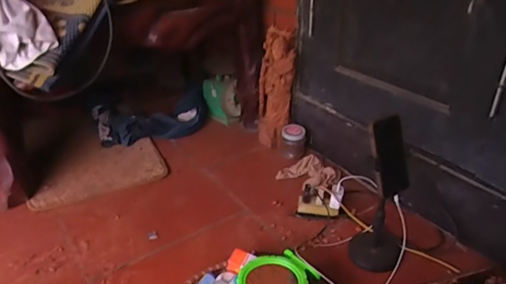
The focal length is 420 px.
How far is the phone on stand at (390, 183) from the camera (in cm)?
87.2
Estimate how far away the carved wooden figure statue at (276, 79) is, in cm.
128.5
